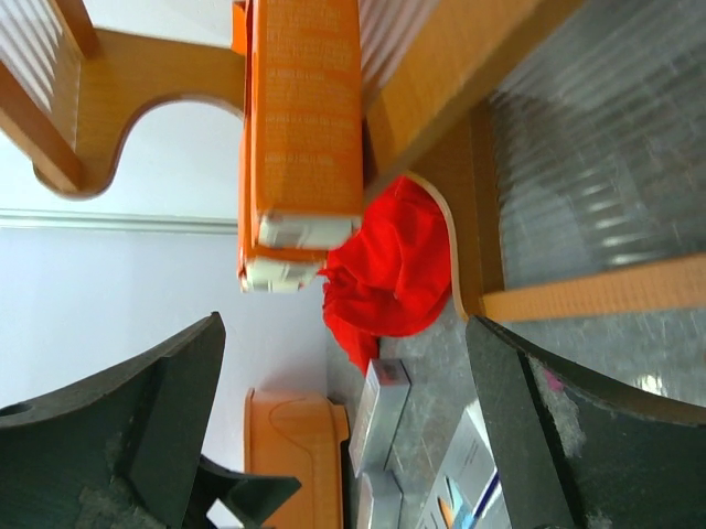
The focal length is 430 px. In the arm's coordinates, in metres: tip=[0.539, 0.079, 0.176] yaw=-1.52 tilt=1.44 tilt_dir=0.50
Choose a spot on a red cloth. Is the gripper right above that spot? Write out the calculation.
Red cloth: pixel (388, 285)
Spot straight below the gripper: (682, 332)
Offset right in the image ≈ -0.286 m
Offset up in the image ≈ 0.073 m
Image right, in the arm's axes = (cos(yaw), sin(yaw)) = (cos(-1.52), sin(-1.52)) = (0.051, -0.999)
Image up, in the arm's axes = (-sin(yaw), cos(yaw)) = (0.999, 0.051)
Move = offset right * image right + offset up * image up = -0.286 * (0.051, -0.999) + 0.073 * (0.999, 0.051) = (0.058, 0.289) m
Target = tip + move = (0.539, 0.079) + (0.058, 0.289) = (0.597, 0.368) m
Length of the move = sqrt(0.058^2 + 0.289^2) = 0.295 m
Lined up (within 0.02 m)? 0.295 >= 0.02, so no
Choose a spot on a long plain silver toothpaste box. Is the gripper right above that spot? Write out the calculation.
Long plain silver toothpaste box: pixel (386, 390)
Spot straight below the gripper: (682, 332)
Offset right in the image ≈ -0.317 m
Offset up in the image ≈ -0.039 m
Image right, in the arm's axes = (cos(yaw), sin(yaw)) = (cos(-1.52), sin(-1.52)) = (0.051, -0.999)
Image up, in the arm's axes = (-sin(yaw), cos(yaw)) = (0.999, 0.051)
Move = offset right * image right + offset up * image up = -0.317 * (0.051, -0.999) + (-0.039) * (0.999, 0.051) = (-0.055, 0.315) m
Target = tip + move = (0.539, 0.079) + (-0.055, 0.315) = (0.484, 0.394) m
Length of the move = sqrt((-0.055)^2 + 0.315^2) = 0.320 m
Lined up (within 0.02 m)? 0.320 >= 0.02, so no
